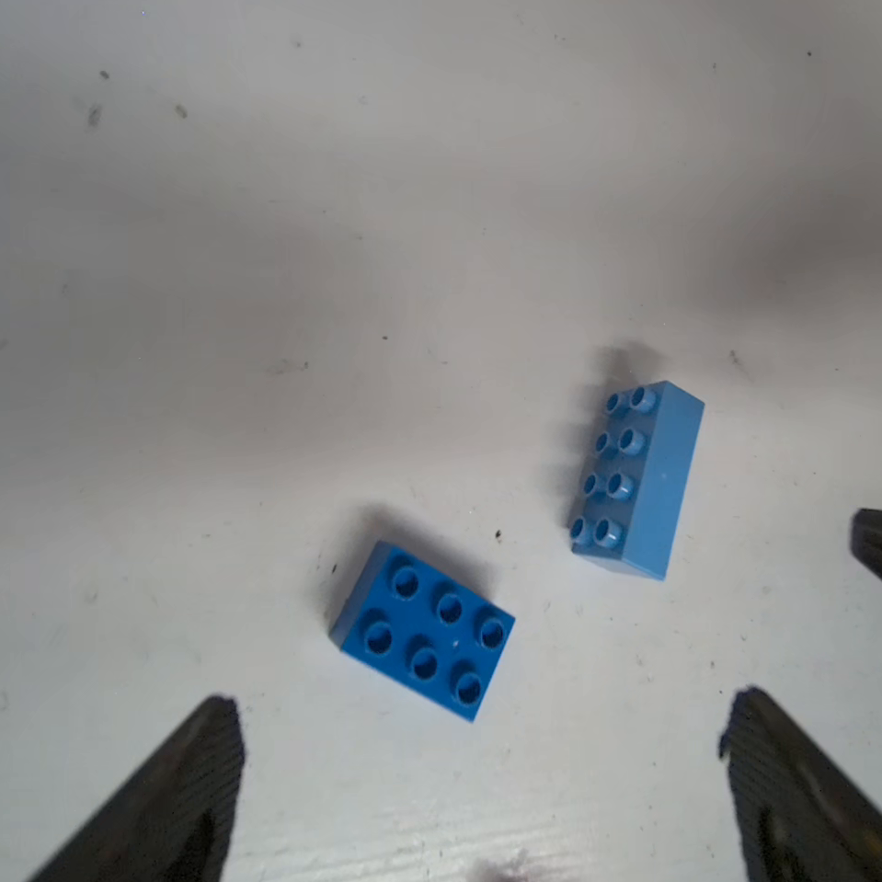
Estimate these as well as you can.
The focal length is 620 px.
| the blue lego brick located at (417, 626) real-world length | 5 centimetres. |
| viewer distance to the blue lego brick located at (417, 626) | 19 centimetres. |
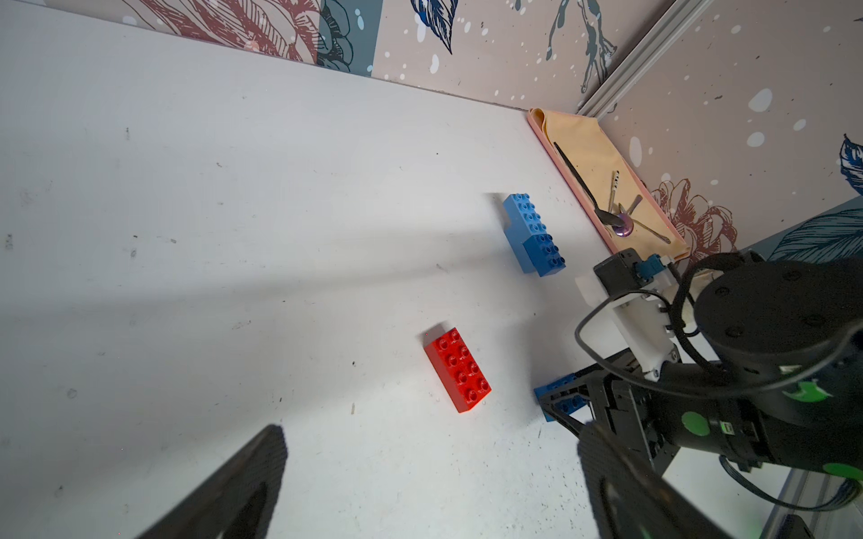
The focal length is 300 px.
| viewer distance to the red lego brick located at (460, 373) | 27 centimetres. |
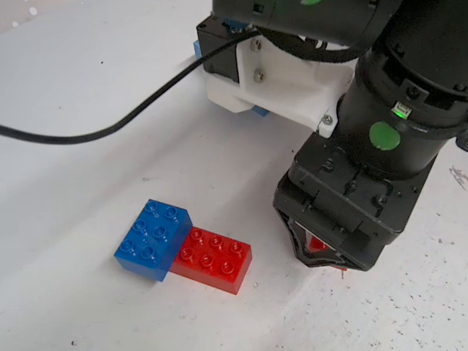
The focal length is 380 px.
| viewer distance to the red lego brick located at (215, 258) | 27 centimetres. |
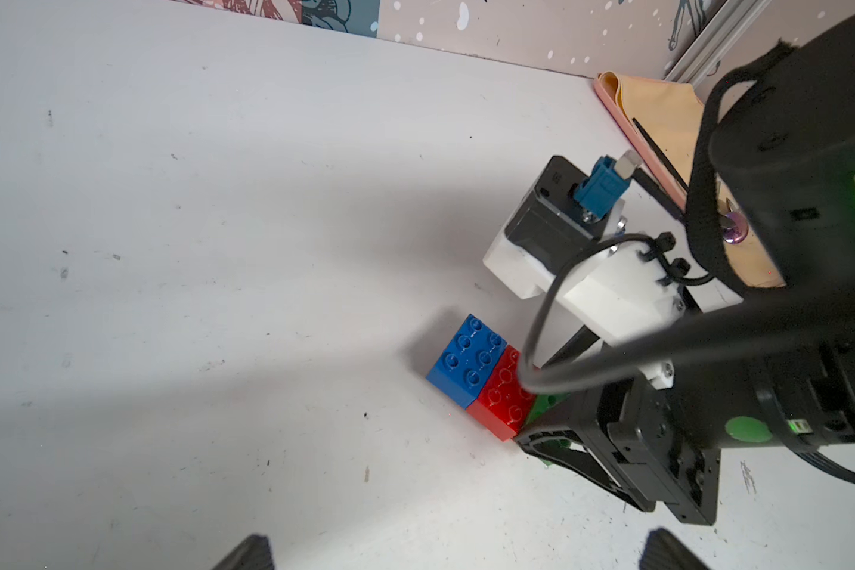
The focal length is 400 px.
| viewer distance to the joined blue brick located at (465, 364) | 27 centimetres. |
